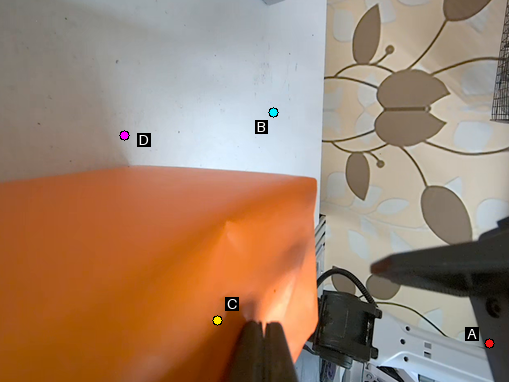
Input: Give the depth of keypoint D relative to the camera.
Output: ~185 mm
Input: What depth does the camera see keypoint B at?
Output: ~379 mm
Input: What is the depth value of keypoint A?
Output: ~128 mm
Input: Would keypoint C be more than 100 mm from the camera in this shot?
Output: No
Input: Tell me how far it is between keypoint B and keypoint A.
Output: ~315 mm
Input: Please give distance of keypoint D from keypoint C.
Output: ~146 mm
